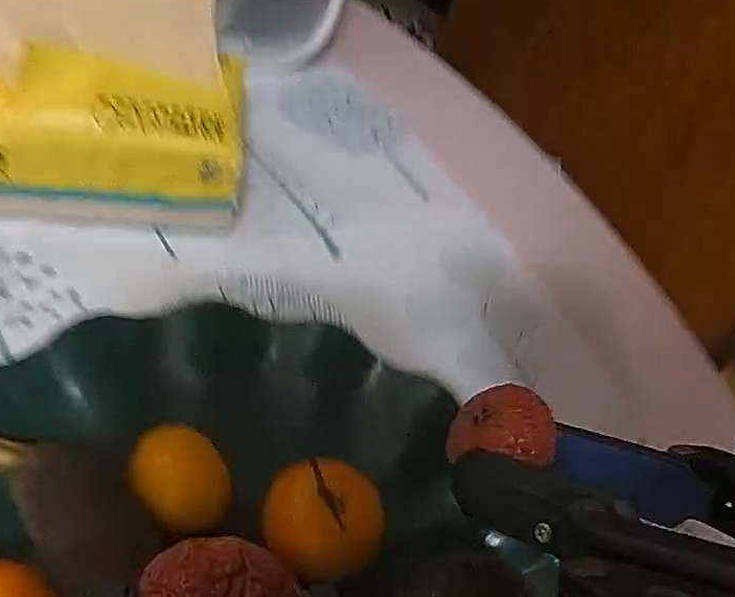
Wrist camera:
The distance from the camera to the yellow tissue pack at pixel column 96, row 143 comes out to 9.7 inches.
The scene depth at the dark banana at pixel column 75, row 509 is 6.2 inches.
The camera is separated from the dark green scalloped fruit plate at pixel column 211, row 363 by 8.8 inches.
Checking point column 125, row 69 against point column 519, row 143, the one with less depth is point column 125, row 69.
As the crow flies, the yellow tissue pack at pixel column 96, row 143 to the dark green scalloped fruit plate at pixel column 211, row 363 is 4.2 inches.
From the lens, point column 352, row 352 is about 9.5 inches away.
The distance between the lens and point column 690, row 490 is 5.8 inches.
